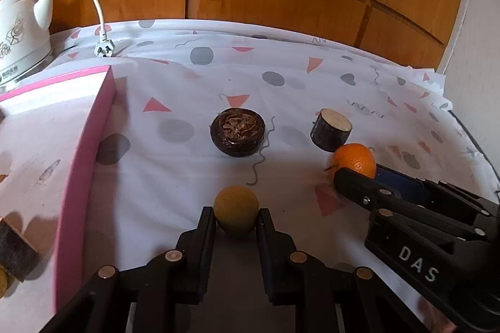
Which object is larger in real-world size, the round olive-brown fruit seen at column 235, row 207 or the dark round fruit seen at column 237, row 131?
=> the dark round fruit
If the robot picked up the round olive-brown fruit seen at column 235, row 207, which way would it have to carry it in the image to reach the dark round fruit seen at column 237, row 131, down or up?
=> up
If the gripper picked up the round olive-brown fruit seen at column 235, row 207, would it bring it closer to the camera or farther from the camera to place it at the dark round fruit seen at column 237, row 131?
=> farther
